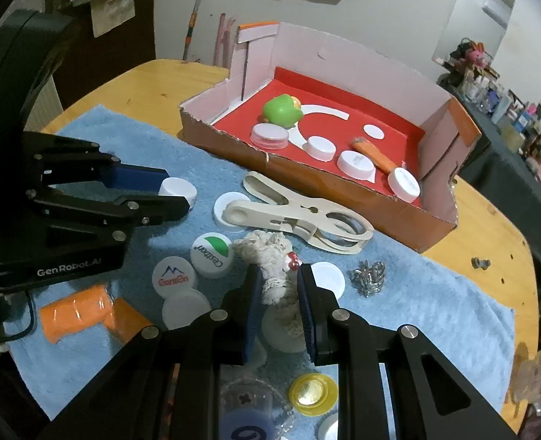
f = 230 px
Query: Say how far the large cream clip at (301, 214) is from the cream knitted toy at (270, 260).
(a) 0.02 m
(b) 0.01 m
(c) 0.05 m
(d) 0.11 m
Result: c
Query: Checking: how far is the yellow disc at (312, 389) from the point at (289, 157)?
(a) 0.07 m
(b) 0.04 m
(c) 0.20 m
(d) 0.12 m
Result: c
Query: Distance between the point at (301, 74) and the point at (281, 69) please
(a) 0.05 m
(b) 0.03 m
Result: b
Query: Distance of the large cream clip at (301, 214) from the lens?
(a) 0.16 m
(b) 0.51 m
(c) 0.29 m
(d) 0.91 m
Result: a
